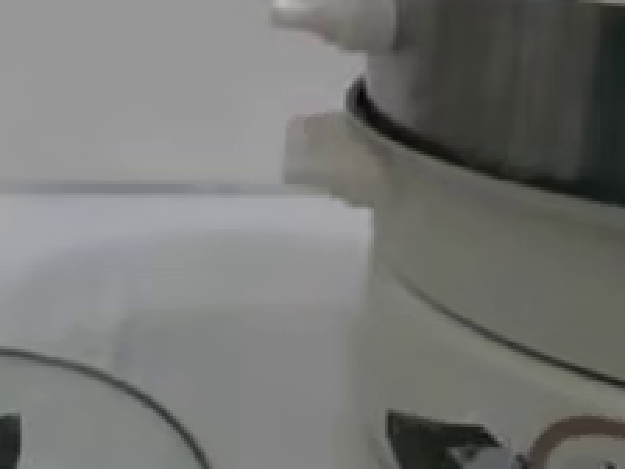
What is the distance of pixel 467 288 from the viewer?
1.063 ft

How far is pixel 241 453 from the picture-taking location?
0.407m

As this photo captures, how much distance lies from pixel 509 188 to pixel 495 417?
0.271ft

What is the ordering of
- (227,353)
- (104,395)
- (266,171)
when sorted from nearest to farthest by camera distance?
(104,395) → (227,353) → (266,171)

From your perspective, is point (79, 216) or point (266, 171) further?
point (266, 171)

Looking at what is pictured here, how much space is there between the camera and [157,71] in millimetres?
696

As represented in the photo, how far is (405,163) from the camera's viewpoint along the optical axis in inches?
12.98

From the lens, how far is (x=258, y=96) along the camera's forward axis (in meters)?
0.709

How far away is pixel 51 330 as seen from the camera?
1.646ft

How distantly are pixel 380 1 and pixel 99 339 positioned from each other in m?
0.260

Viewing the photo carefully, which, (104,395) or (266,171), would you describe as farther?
(266,171)

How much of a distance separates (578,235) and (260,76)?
1.482 ft

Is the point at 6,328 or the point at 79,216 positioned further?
the point at 79,216

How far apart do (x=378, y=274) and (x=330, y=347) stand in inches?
5.02

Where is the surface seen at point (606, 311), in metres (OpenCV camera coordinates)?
(0.085, 0.022, 0.289)

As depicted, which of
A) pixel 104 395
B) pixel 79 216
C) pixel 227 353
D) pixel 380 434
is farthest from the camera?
pixel 79 216

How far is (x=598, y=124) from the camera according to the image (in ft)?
0.885

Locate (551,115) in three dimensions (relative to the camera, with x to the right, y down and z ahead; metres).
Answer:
(0.067, -0.034, 0.278)

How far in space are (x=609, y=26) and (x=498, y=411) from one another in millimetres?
132

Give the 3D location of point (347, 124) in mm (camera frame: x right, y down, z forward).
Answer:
(13, -45, 382)

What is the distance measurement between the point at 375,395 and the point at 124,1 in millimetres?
405

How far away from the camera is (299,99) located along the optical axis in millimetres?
712

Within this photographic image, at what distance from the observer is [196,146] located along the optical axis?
0.718 metres
